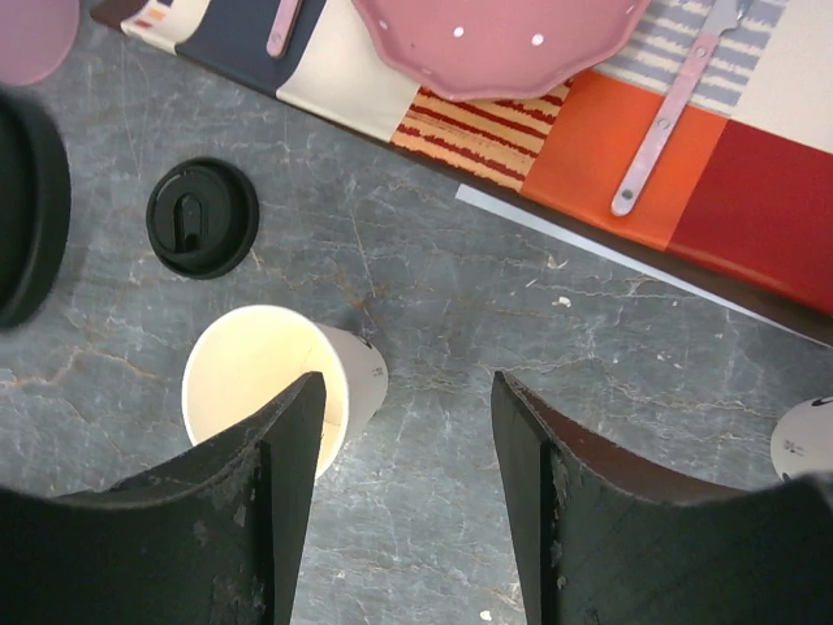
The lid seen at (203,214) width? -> 83 mm.
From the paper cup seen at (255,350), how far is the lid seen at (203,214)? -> 140 mm.
